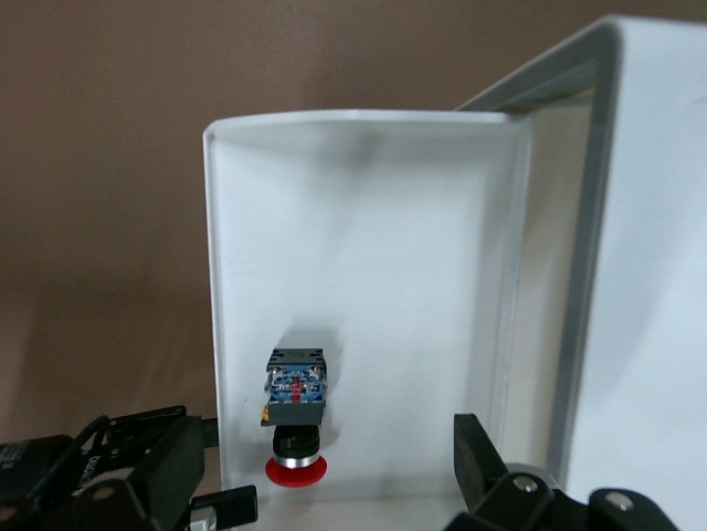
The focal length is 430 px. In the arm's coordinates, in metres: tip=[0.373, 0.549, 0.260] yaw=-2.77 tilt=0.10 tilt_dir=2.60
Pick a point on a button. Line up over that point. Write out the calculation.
Button: pixel (297, 404)
Going straight down, the gripper lands at: (325, 323)
Gap right in the image ≈ -0.018 m
Gap up in the image ≈ -0.040 m
Image right, in the arm's axes = (cos(yaw), sin(yaw)) = (cos(-2.77), sin(-2.77)) = (-0.932, -0.363)
Image up, in the arm's axes = (-sin(yaw), cos(yaw)) = (0.363, -0.932)
Move = gap right × image right + gap up × image up = -0.018 × (-0.932, -0.363) + (-0.040) × (0.363, -0.932) = (0.002, 0.044) m
Target = tip + move = (0.373, 0.549) + (0.002, 0.044) = (0.375, 0.593) m
Distance to move = √(0.002² + 0.044²) = 0.044 m
Lined up to begin with (within 0.02 m)? 0.044 ≥ 0.02, so no
